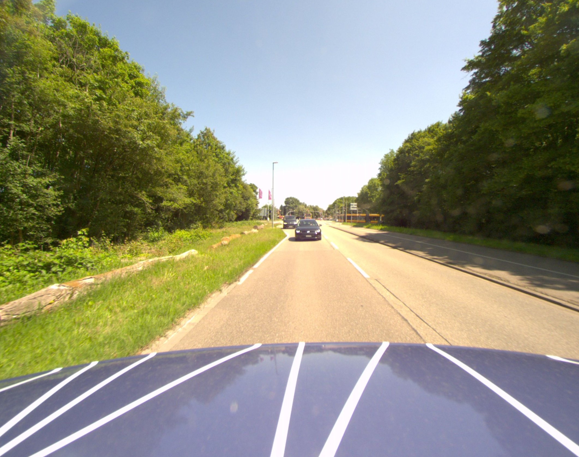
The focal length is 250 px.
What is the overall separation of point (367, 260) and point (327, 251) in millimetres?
2719

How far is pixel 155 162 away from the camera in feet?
42.0

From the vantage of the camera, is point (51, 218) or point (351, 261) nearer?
point (351, 261)

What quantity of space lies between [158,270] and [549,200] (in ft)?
66.9

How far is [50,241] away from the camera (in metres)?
11.0

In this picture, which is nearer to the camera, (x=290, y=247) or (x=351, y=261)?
(x=351, y=261)

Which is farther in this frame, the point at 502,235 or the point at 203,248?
the point at 502,235

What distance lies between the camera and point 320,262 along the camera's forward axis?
8.89 meters

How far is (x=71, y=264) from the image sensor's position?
5.60m

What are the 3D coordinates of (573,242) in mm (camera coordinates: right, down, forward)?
(18115, 904, 14839)

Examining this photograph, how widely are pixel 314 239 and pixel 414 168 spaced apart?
26.4m

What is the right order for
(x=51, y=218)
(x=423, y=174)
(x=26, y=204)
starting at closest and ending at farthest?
1. (x=26, y=204)
2. (x=51, y=218)
3. (x=423, y=174)

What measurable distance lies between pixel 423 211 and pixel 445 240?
18249mm

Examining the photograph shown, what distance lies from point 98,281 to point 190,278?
1732 millimetres

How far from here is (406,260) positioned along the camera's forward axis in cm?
962

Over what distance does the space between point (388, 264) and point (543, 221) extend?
1337 centimetres

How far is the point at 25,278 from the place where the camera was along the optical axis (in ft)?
18.6

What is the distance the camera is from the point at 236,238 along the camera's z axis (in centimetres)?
1552

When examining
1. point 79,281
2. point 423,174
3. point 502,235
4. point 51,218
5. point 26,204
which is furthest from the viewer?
point 423,174

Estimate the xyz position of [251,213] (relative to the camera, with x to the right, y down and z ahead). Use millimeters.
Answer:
(-6918, -2754, 46317)

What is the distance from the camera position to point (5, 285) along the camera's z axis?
478 centimetres

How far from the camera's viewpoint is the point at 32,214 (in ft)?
30.3

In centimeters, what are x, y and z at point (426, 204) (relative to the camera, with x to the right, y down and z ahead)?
(1735, -304, 3025)
